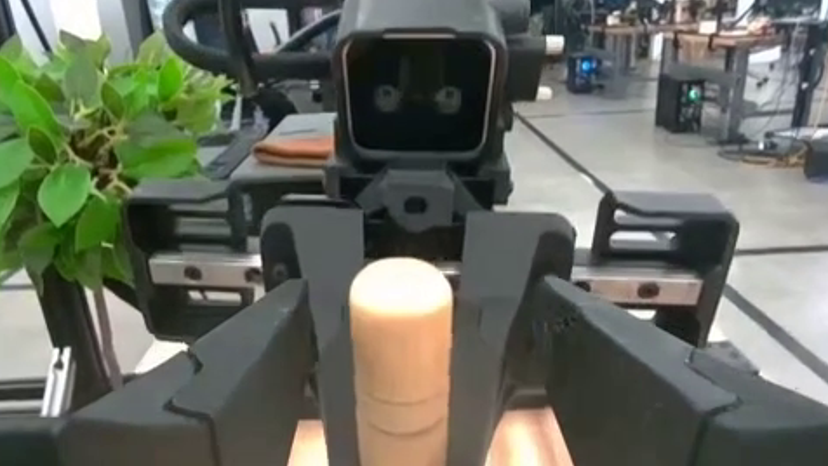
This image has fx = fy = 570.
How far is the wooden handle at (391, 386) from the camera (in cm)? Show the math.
True size ≈ 1.5 cm
Opposite edges: (355, 386), (447, 386)
Size in pixels = 447 - 355 = 92 px
Distance = focal length * true size / size in pixels = 570 * 1.5 / 92 = 9.3 cm
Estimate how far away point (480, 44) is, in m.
0.150
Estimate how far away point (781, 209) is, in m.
3.259
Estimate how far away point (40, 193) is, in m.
0.299
